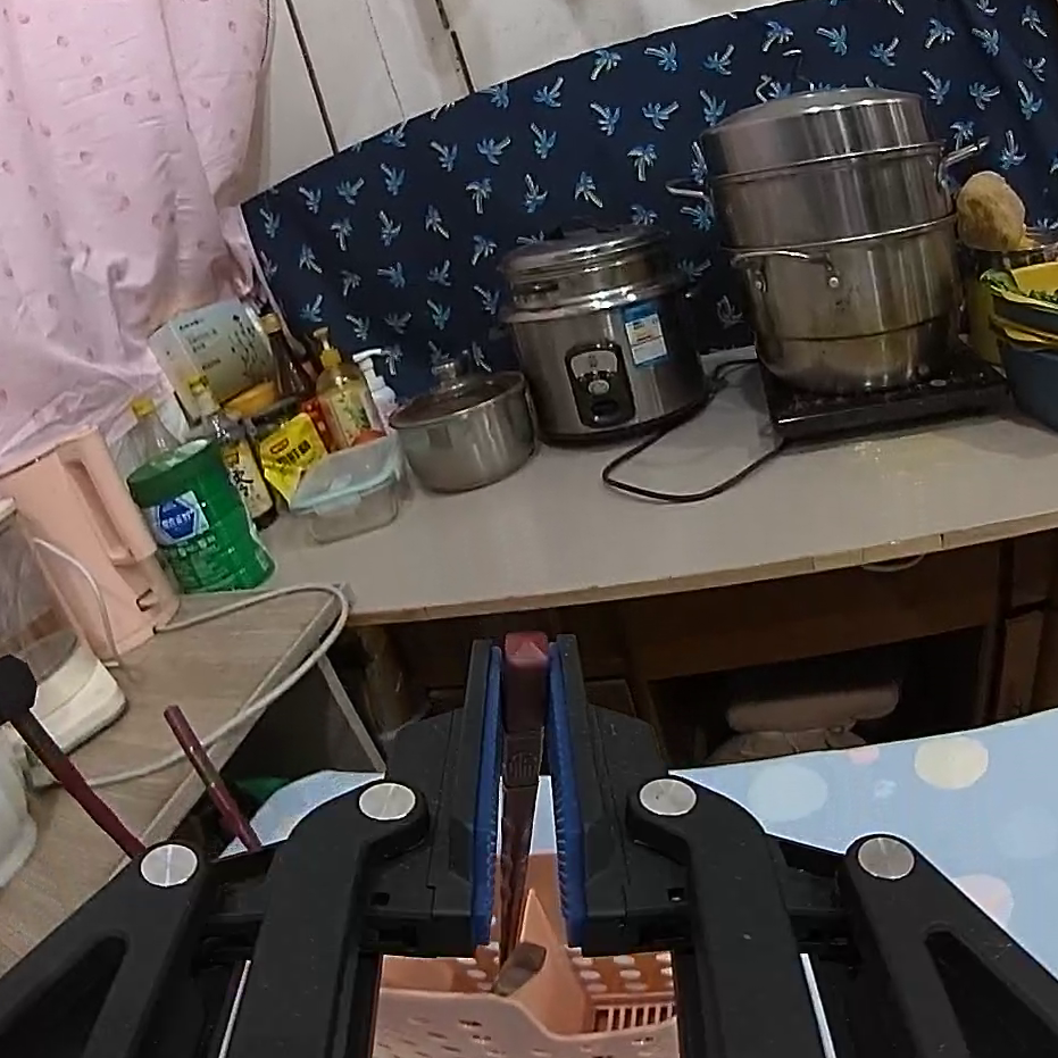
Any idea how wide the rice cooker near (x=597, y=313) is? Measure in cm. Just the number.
22.1
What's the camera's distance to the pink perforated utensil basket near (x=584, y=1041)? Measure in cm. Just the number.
19.1
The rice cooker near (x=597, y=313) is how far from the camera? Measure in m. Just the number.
0.825
